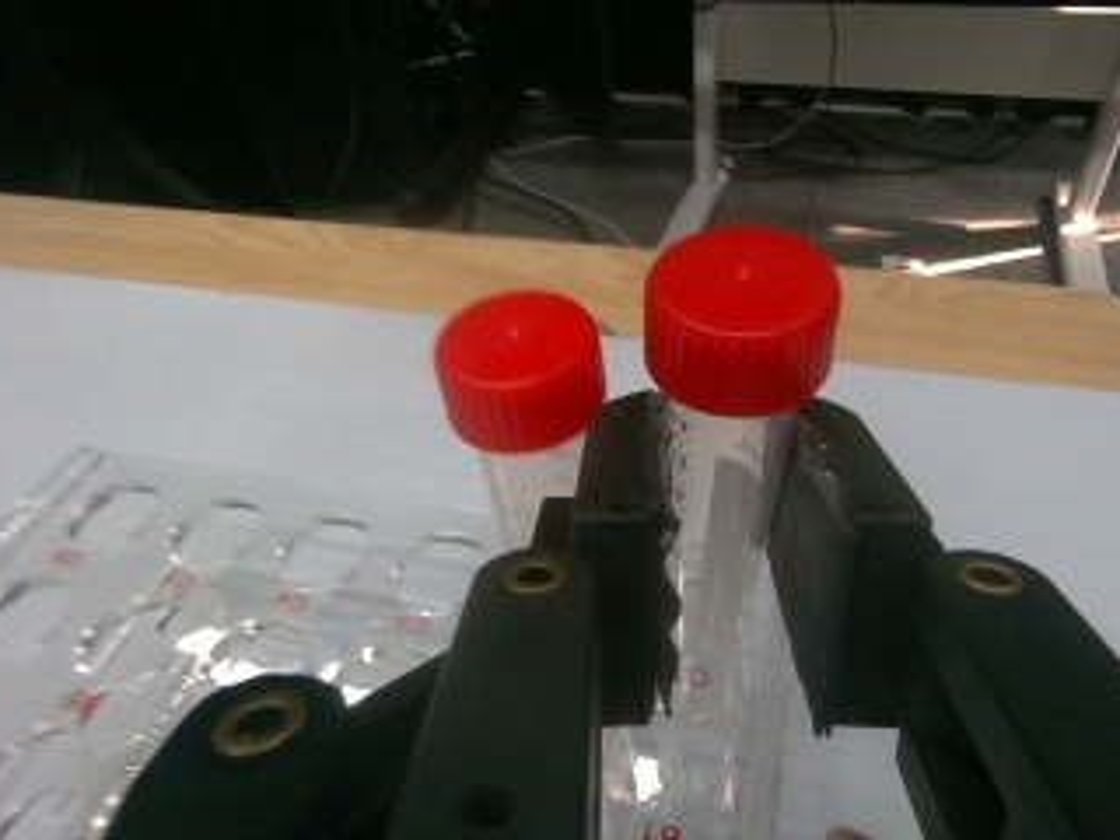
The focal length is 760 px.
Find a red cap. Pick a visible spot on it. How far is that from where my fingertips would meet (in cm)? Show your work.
Where the fingertips would meet: pixel (702, 462), depth ≈ 11.2 cm
Red cap: pixel (743, 285), depth ≈ 6.9 cm
Forward = object depth - fingertip depth = 6.9 - 11.2 = -4.3 cm
Right of the fingertips ≈ 0.0 cm
Down from the fingertips ≈ -1.9 cm
Distance = √(forward² + right² + down²) = √((-4.3)² + 0.0² + (-1.9)²) = 4.7 cm
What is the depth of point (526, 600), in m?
0.064
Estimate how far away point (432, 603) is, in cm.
13.6
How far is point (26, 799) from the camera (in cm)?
11.4
